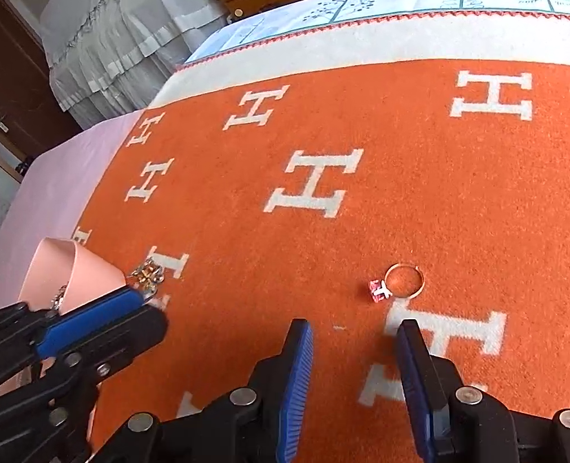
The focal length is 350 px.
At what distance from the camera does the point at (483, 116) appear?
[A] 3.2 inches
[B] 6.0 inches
[B] 6.0 inches
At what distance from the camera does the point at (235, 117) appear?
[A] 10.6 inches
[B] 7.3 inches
[A] 10.6 inches
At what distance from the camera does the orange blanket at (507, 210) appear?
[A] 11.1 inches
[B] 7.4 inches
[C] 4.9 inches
[C] 4.9 inches
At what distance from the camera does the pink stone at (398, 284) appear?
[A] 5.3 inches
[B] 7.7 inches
[A] 5.3 inches
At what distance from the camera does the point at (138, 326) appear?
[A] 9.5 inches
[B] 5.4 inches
[B] 5.4 inches
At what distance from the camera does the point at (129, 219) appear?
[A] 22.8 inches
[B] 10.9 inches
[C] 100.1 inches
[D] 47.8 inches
[B] 10.9 inches
